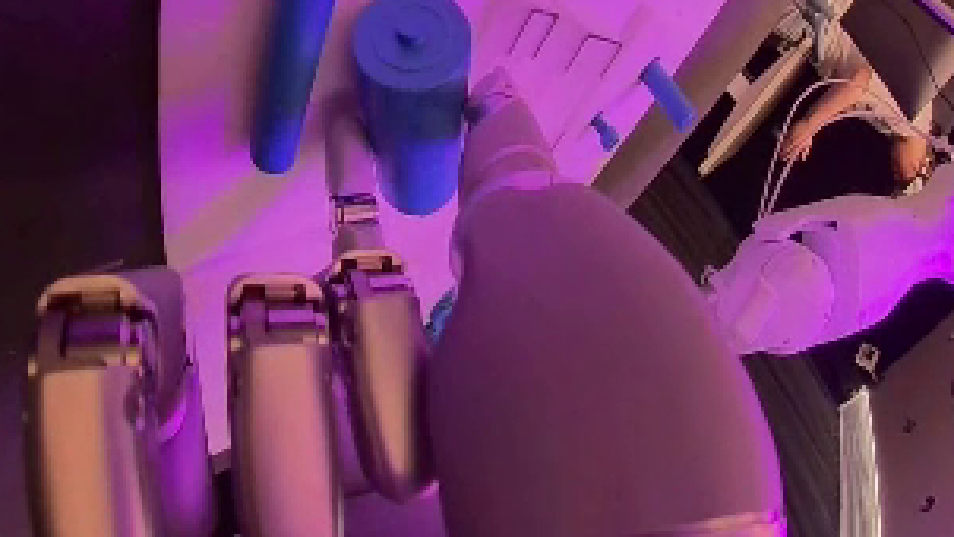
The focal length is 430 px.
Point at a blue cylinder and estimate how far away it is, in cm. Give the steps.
Pixel: (412, 42)
Opposite edges: (361, 101), (462, 101)
Span in pixels = 462 − 361 = 101 px
Real span ≈ 2.7 cm
Depth = focal length × real span / span in pixels = 430 × 2.7 / 101 = 11.5 cm
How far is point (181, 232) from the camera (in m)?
0.13
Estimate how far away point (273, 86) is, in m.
0.10
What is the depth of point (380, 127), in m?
0.12
